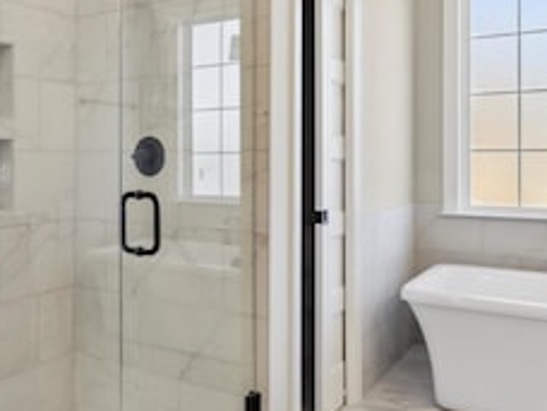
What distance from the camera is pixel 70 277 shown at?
2.21 metres

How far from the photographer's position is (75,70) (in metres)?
2.12

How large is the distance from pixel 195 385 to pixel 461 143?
2.43 m

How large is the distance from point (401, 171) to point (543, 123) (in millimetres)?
867

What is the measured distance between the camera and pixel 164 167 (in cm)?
216

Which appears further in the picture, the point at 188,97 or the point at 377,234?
the point at 377,234

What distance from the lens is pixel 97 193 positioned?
7.03 feet

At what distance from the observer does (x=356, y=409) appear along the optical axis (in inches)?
123

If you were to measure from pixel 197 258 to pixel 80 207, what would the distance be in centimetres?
46

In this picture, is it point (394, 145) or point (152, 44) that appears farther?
point (394, 145)

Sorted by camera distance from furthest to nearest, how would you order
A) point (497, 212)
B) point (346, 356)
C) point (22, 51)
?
point (497, 212), point (346, 356), point (22, 51)

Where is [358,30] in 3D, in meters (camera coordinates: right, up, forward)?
(0.40, 0.87, 3.08)

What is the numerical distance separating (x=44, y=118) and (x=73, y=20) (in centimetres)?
37

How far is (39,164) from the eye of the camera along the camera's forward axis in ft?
6.86

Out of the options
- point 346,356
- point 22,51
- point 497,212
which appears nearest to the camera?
point 22,51

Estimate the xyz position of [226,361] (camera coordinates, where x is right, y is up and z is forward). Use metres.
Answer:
(-0.19, -0.56, 2.33)

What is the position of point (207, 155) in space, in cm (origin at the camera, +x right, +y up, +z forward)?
(-25, 19, 224)

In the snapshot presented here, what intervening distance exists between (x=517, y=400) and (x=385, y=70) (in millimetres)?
1731

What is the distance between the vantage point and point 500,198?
398 cm

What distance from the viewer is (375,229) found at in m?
3.39

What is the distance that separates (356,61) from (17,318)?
6.30ft

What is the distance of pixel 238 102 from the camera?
2293 mm

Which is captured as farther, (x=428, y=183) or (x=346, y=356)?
(x=428, y=183)
